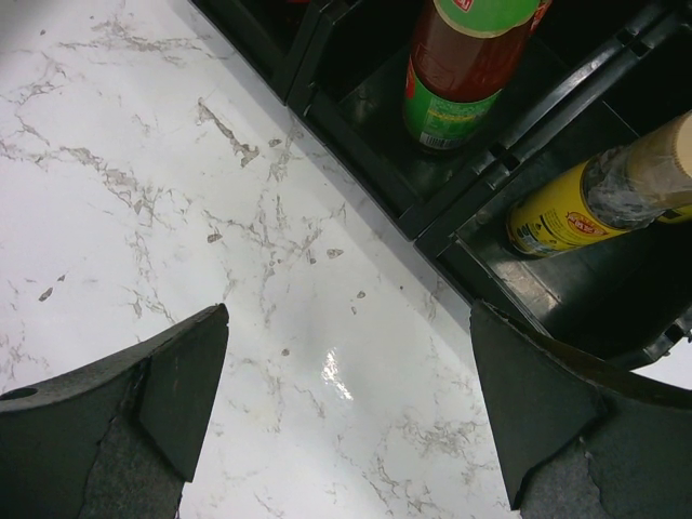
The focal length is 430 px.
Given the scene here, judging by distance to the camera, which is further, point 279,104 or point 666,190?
point 279,104

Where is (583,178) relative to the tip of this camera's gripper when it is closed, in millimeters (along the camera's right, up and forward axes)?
(100, 54, 30)

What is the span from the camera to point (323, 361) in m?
0.284

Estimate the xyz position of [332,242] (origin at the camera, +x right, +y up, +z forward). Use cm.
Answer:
(-1.3, 1.3, 29.1)

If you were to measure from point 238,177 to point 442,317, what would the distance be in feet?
0.562

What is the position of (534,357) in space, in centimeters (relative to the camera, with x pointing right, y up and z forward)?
(4.2, -2.2, 9.7)

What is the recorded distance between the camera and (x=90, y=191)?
12.00 inches

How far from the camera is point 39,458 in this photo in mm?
60

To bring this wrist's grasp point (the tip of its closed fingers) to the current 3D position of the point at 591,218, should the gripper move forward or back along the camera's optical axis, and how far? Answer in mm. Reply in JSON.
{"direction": "forward", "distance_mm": 32}

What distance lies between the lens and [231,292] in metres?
0.292

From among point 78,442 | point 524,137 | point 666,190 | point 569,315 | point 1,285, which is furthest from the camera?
point 1,285

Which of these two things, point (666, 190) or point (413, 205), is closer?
point (666, 190)

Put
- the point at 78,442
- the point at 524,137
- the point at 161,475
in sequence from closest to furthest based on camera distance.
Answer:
the point at 78,442 < the point at 161,475 < the point at 524,137

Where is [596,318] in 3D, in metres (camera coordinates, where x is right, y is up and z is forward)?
(0.152, -0.036, 0.262)

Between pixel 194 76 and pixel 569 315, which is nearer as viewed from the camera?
pixel 569 315

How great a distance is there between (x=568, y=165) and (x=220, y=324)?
0.831 feet

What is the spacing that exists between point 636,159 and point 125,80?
0.330m

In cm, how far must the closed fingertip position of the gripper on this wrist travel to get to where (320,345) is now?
14.2

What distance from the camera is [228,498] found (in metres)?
0.278

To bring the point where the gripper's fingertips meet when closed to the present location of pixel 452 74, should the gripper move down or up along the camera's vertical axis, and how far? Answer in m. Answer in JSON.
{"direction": "up", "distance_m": 0.103}

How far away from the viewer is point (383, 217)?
291mm

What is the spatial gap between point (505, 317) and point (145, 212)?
265mm

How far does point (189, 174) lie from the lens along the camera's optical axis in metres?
0.302

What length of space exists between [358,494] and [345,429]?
42mm

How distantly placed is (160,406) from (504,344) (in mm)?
89

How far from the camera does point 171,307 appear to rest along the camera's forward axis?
11.54 inches

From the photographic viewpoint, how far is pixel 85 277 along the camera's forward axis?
0.299 m
